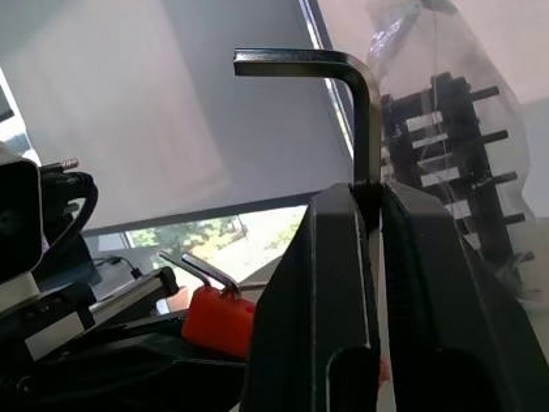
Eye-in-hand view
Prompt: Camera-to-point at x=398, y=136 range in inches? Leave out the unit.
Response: 18.6

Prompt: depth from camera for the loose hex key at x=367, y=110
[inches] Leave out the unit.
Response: 4.1

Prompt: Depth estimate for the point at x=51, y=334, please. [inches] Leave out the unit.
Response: 5.9

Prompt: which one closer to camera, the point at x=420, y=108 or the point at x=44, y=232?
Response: point at x=44, y=232

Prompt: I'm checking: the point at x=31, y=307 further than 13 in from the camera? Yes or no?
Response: no

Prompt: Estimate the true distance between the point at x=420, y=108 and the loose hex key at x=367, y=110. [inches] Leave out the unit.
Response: 14.9

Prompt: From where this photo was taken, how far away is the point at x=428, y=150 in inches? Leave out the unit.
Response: 18.2

